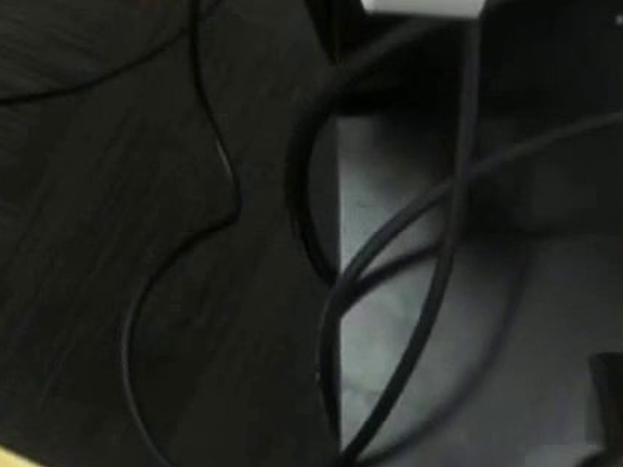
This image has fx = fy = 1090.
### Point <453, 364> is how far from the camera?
~1.3 ft

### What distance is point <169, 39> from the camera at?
~4.4 ft

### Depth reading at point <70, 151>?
~4.3 ft

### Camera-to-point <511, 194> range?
~1.4 ft

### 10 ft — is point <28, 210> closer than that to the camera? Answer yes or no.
yes

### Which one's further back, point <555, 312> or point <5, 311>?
point <5, 311>

